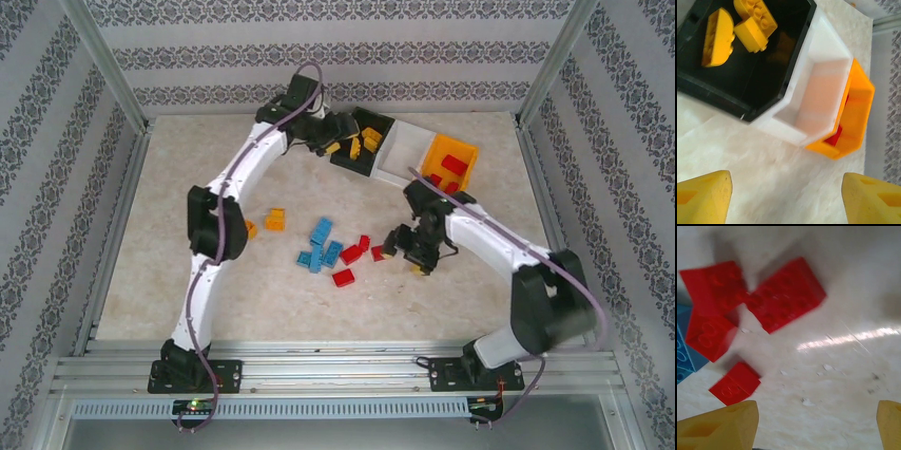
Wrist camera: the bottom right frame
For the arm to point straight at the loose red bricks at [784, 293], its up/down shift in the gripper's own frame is 4.9 cm up.
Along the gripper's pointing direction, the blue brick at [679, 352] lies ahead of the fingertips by 8.7 cm.
